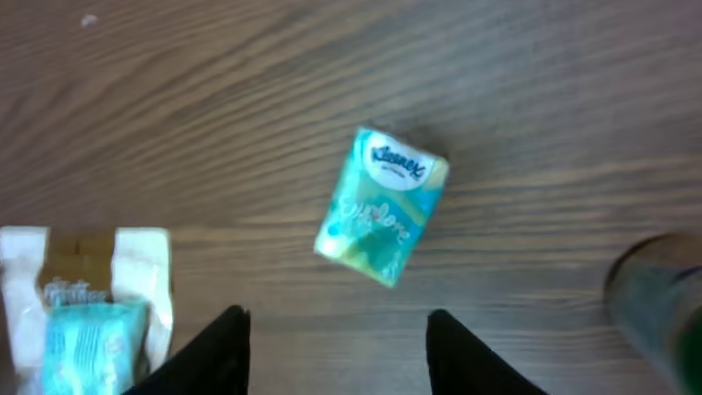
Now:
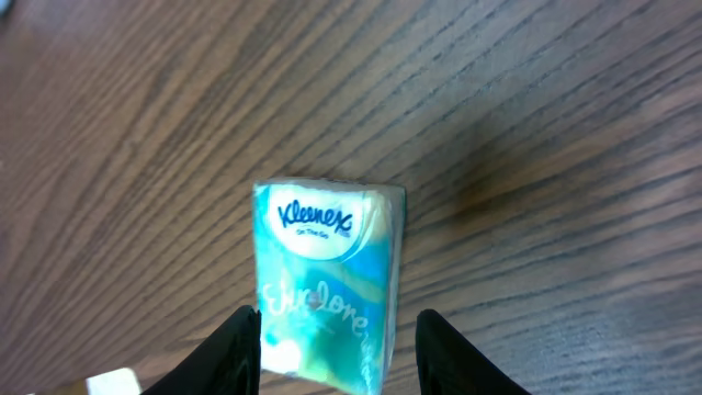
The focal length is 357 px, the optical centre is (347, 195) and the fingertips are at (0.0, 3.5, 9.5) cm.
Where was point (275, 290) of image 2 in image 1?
[350, 199]
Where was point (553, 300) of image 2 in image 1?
[509, 258]
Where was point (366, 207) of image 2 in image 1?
[435, 167]
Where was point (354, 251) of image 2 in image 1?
[417, 191]
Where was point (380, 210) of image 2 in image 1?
[443, 171]
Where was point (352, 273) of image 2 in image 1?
[410, 204]
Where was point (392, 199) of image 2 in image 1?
[449, 167]
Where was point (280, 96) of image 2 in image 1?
[385, 71]
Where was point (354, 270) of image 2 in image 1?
[412, 202]
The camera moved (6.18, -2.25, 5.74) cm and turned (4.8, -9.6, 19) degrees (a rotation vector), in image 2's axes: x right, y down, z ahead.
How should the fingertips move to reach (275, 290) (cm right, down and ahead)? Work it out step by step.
In image 1: (350, 199)
Lens distortion: small
Corrected for the turn = (350, 199) rotated by (-4.8, 9.6, -19) degrees = (416, 218)
Parallax in x = 416 - 275 = 141 px
Pixels from centre = 416 - 347 = 69 px
Depth = (focal length * move right - pixels from centre * move ahead) / parallax = (357 * 6.18 - 69 * 5.74) / 141 = (2206.26 - 396.06) / 141 = 1810.2 / 141 = 12.8 cm
Right of the camera = (x - centre x) * depth / focal length = (275 - 347) * 12.8 / 357 = -2.6 cm
Down from the camera = (y - centre y) * depth / focal length = (290 - 195) * 12.8 / 357 = 3.4 cm
From the fingertips = (right, down, depth) - fingertips = (-2.6, 3.4, 12.8) - (0.0, 3.5, 9.5) = (-2.6, -0.1, 3.3) cm
Between the fingers? no
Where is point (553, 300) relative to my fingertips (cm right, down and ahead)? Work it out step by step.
In image 1: (509, 258)
Lens distortion: small
Corrected for the turn = (509, 258) rotated by (-4.8, 9.6, -19) degrees = (609, 223)
Parallax in y = 223 - 300 = -77 px
Pixels from centre = 223 - 195 = 28 px
Depth = (focal length * move down - pixels from centre * move ahead) / parallax = (357 * (-2.25) - 28 * 5.74) / (-77) = (-803.25 - 160.72) / (-77) = -963.97 / (-77) = 12.5 cm
Right of the camera = (x - centre x) * depth / focal length = (553 - 347) * 12.5 / 357 = 7.2 cm
Down from the camera = (y - centre y) * depth / focal length = (300 - 195) * 12.5 / 357 = 3.7 cm
From the fingertips = (right, down, depth) - fingertips = (7.2, 3.7, 12.5) - (0.0, 3.5, 9.5) = (7.2, 0.2, 3.0) cm
Between the fingers? no
